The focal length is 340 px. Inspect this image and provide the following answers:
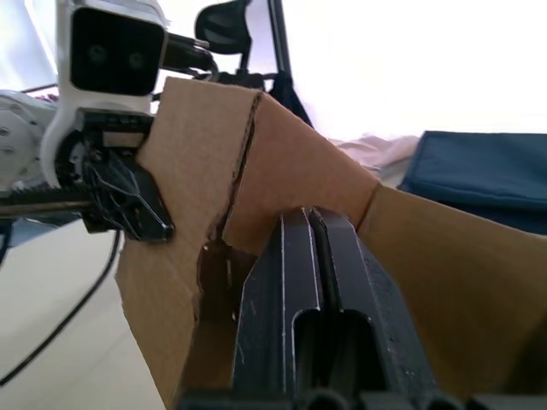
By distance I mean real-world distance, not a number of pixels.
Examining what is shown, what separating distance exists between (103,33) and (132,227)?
9.5 cm

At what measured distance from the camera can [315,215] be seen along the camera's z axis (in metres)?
0.091

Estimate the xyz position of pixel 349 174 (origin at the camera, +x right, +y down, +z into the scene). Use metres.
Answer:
(0.026, -0.009, 0.112)

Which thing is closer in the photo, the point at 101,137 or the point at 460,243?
the point at 460,243

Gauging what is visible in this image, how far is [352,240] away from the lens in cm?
7.7

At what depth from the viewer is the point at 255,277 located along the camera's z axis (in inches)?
2.81

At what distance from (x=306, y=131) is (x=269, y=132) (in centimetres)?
1.5

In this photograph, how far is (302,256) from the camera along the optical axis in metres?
0.070

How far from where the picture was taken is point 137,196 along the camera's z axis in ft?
0.396

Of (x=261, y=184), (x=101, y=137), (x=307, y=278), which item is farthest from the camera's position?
(x=101, y=137)

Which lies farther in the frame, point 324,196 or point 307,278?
point 324,196

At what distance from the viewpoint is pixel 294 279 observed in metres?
0.063

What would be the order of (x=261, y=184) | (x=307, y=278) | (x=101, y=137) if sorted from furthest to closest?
(x=101, y=137)
(x=261, y=184)
(x=307, y=278)

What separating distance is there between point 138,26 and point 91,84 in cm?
3.7

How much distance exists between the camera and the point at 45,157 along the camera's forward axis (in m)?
0.175

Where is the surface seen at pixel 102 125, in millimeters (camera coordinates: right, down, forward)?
(-83, -38, 161)

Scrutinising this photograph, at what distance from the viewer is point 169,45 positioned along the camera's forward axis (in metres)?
0.197

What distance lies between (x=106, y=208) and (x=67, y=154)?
57 millimetres

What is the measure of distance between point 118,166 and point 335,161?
0.096m

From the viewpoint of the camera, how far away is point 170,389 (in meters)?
0.098

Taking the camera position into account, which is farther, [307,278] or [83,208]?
[83,208]

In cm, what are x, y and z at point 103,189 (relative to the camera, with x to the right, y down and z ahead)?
(-7.3, -0.6, 14.4)

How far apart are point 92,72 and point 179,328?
0.134 metres
